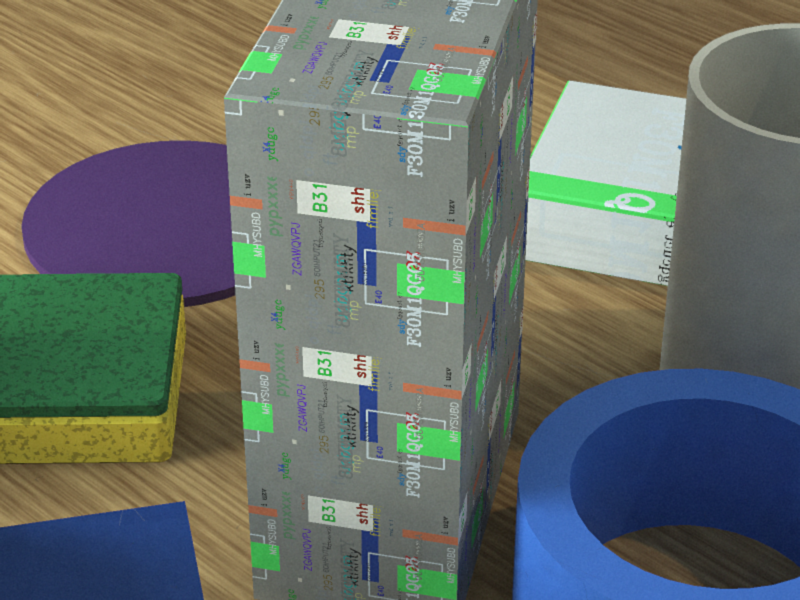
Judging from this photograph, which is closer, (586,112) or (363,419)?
(363,419)

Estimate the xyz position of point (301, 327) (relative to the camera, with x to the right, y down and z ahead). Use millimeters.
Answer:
(-25, 7, 496)

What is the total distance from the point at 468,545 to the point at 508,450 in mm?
68

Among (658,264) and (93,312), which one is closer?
(93,312)

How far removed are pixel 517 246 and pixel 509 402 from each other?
0.056 m

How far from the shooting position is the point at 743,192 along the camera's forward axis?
56.6 centimetres

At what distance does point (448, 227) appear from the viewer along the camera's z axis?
468 mm

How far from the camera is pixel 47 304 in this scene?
630 millimetres

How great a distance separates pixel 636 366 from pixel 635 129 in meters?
0.105

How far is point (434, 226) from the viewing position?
18.46 inches

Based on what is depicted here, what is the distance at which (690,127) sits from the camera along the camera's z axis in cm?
57.9

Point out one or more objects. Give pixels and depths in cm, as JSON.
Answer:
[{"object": "coaster", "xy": [139, 217], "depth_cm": 70.8}]

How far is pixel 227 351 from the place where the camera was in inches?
25.63

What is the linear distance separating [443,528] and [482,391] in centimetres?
3.9

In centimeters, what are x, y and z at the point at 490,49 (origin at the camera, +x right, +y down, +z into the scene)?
(2.2, -6.1, 47.8)

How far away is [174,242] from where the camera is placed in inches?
27.38

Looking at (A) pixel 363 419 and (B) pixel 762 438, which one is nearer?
(A) pixel 363 419

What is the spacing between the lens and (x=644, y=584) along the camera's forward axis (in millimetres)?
495
